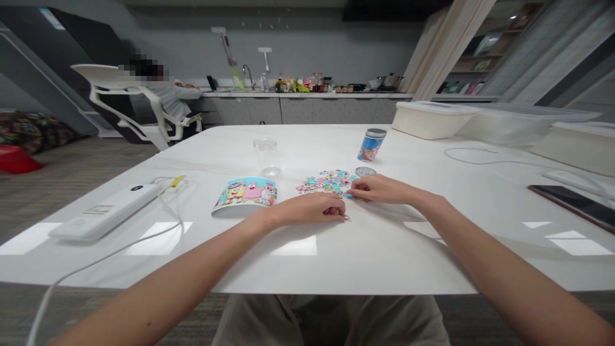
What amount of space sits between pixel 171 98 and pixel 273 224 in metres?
2.170

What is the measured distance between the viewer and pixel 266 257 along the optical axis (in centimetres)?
22.2

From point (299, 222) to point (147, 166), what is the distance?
0.555 metres

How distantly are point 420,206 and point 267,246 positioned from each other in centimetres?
25.5

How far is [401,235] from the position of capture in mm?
254

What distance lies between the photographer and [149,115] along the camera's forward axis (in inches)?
53.97

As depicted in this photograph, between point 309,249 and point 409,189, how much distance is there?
0.211m

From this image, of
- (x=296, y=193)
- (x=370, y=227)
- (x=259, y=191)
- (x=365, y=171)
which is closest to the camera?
(x=370, y=227)

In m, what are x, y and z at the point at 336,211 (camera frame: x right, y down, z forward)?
(0.062, 0.098, 0.290)

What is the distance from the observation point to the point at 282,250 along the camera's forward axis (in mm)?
229

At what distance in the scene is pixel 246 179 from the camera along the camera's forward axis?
0.336 meters

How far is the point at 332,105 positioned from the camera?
6.025 ft

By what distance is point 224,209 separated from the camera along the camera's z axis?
0.942 ft

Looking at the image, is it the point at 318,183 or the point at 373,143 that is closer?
the point at 318,183

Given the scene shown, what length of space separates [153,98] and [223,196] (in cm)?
165.5

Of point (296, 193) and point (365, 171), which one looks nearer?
point (296, 193)

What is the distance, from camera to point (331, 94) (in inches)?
71.09

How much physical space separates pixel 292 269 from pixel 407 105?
0.880 m

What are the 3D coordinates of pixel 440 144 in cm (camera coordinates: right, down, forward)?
(53.4, -15.2, 59.0)

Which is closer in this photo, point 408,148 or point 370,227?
point 370,227

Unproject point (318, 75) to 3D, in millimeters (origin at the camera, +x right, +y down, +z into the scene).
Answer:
(167, -1545, 1777)

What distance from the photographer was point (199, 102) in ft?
6.196

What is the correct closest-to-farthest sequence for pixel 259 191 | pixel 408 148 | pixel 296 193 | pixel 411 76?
pixel 259 191 → pixel 296 193 → pixel 408 148 → pixel 411 76
